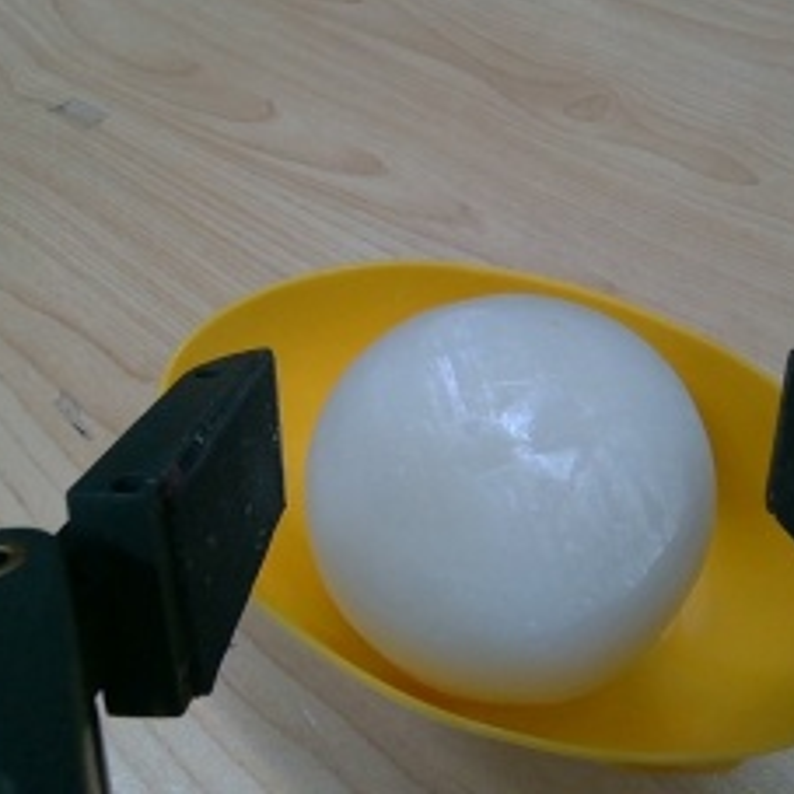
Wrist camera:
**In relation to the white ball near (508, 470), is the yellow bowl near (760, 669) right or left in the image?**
Right.

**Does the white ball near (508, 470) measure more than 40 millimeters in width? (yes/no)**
Yes.

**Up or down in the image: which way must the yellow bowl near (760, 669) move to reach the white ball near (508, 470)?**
Up.

